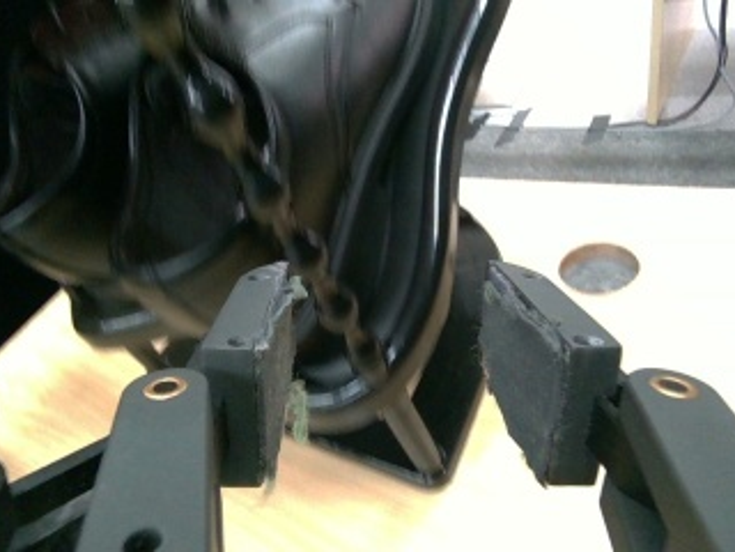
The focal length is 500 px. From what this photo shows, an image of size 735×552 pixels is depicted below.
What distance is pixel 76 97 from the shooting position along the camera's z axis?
0.241 metres

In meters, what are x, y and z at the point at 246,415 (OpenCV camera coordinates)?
(-0.017, 0.020, 0.071)

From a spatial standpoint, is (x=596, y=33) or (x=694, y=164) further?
(x=596, y=33)

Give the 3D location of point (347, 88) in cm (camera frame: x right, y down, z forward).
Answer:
(-0.8, -7.8, 20.8)

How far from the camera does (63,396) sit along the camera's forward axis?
0.445 metres

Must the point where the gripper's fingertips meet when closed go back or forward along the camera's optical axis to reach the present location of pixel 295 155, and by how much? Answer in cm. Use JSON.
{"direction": "forward", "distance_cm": 7.6}

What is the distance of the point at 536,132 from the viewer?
1584mm

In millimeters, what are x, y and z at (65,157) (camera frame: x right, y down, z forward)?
(-163, -64, 261)

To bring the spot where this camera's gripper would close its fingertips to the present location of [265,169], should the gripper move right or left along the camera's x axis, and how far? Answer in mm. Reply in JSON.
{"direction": "left", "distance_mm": 34}

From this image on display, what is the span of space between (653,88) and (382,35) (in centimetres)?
144.9

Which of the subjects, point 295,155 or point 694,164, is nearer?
point 295,155

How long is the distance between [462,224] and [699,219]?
15.8 centimetres

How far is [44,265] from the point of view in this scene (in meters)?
0.254

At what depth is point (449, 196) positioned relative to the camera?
22.5cm

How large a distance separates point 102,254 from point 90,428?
21.7 centimetres

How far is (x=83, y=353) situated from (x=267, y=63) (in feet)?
1.344

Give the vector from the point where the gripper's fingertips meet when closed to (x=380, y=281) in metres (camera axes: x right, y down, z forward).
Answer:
(0.001, -0.004, 0.116)

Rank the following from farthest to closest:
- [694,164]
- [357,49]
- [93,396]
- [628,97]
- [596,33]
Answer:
[596,33], [628,97], [694,164], [93,396], [357,49]

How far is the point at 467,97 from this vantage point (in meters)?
0.240

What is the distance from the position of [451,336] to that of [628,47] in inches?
70.63

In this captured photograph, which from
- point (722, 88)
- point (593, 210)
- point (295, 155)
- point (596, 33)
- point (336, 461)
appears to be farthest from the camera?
point (596, 33)

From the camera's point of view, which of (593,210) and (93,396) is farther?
(93,396)

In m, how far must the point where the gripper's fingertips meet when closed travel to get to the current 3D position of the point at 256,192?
0.057

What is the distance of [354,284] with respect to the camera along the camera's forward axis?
0.715ft

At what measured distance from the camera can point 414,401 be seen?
0.305m

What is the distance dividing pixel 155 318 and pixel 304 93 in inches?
6.72

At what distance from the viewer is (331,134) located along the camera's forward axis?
0.201 m
